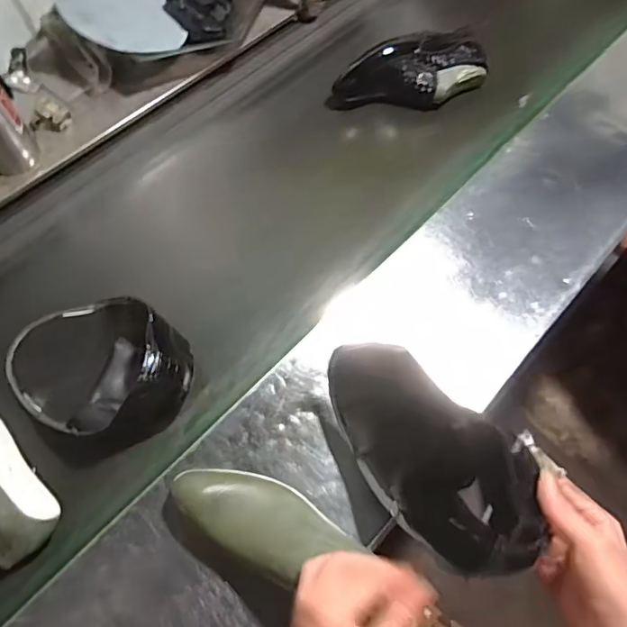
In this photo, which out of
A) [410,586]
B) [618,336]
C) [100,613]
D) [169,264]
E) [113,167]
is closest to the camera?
[410,586]

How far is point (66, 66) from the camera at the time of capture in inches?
34.23

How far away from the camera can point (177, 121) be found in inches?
37.12

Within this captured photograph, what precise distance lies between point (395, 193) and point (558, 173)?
0.319m

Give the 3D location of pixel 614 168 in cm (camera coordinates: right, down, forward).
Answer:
(48.3, -23.2, 82.6)

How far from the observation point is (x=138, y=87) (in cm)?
89.0

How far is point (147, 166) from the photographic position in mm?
941

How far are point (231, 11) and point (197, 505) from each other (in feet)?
2.802

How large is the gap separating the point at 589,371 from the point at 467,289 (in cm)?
92.3

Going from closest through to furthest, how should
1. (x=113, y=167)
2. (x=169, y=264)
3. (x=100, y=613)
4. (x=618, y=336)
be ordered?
1. (x=100, y=613)
2. (x=113, y=167)
3. (x=169, y=264)
4. (x=618, y=336)

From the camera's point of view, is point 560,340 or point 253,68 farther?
point 560,340

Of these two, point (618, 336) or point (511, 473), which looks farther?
point (618, 336)

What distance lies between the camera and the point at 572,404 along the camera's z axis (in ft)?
4.856

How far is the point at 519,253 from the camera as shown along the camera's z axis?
763 mm

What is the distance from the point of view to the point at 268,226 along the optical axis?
3.510ft

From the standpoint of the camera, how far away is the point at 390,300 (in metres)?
0.721

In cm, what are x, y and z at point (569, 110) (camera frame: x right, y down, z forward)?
(42.7, -33.8, 85.8)

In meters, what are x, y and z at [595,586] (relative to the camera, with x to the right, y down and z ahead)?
(0.219, 0.211, 0.399)

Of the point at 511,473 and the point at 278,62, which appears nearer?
the point at 511,473

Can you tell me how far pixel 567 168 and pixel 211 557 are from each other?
0.757 metres

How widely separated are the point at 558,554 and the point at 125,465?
463mm

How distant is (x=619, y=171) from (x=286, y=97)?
60.2 centimetres

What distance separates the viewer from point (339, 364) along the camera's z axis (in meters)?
0.566
